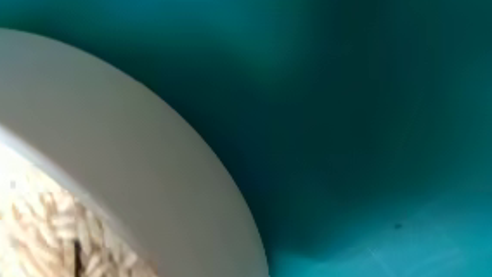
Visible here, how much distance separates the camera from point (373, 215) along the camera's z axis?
0.103 metres

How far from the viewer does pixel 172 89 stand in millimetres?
104

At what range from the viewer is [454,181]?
97mm

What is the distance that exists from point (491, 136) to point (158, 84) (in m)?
0.059

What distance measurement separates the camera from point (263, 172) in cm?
10.5

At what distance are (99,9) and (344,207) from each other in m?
0.056

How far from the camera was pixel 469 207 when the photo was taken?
98 millimetres

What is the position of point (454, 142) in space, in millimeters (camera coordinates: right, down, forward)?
(35, 1, 94)

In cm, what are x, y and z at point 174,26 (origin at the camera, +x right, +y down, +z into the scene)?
(-1.2, -1.9, 9.9)

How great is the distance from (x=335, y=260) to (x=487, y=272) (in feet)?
0.094

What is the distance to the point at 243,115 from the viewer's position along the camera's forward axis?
0.102m

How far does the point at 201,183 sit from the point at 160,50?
2.5 cm

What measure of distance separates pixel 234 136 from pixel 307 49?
21 mm

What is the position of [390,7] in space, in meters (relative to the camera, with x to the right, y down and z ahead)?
(0.023, -0.020, 0.088)

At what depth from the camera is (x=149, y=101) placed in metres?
0.101

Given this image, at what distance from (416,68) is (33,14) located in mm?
69

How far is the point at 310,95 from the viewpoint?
97 millimetres

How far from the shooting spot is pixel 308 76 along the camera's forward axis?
9.6 cm
